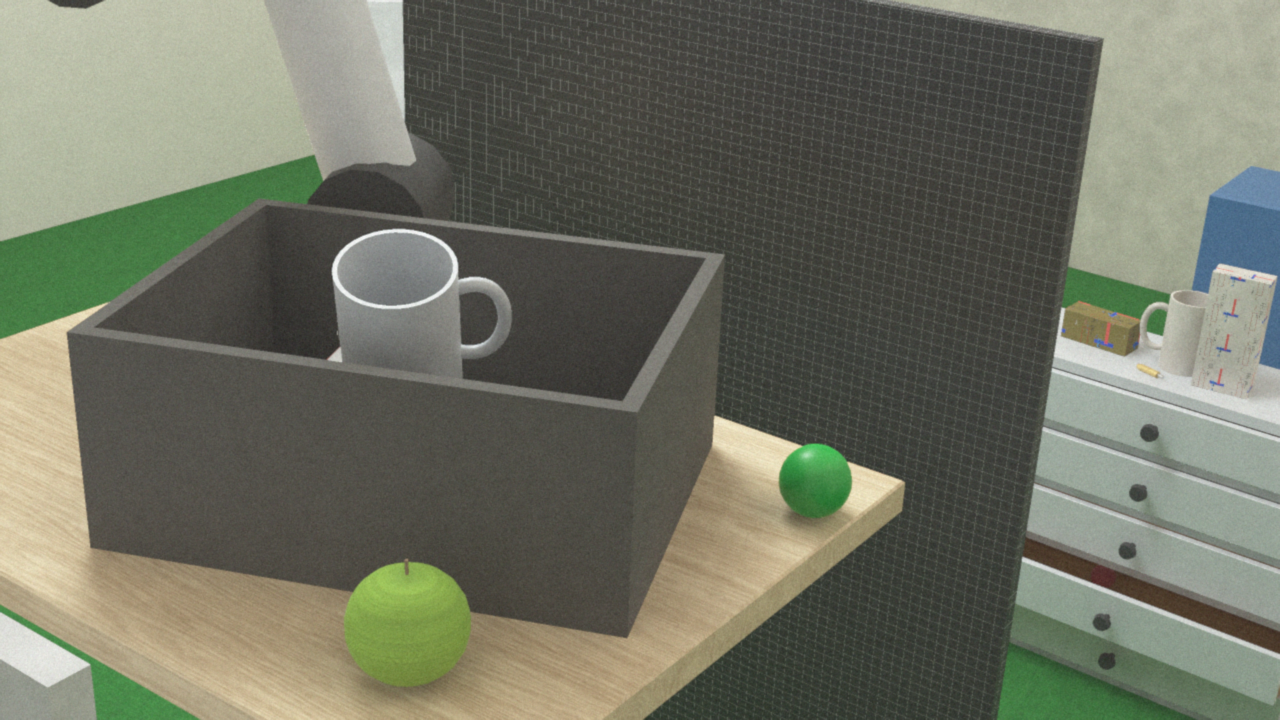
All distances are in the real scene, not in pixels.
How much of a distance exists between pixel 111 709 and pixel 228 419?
1570mm

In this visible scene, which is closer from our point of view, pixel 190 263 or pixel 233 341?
pixel 190 263

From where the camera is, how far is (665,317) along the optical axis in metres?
1.334

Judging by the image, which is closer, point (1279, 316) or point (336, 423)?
point (336, 423)

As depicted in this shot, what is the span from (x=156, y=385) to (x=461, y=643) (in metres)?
0.283

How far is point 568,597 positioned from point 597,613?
0.022 metres

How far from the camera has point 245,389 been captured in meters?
1.110

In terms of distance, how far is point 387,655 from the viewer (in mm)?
1019

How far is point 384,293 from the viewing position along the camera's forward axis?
3.925 ft

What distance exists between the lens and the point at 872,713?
1764mm

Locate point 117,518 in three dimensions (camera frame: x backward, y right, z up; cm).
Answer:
(-117.8, -37.2, -11.3)

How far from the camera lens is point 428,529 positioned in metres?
1.120

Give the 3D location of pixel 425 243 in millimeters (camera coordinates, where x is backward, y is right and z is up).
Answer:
(-1164, -151, 82)

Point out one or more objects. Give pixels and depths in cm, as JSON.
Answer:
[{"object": "ball", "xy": [815, 481], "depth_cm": 124.5}]

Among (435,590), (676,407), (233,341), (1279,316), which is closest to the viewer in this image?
(435,590)

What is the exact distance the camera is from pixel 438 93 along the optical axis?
1856 millimetres

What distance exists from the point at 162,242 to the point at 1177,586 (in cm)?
282.6

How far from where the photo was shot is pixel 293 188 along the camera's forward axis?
15.710 feet
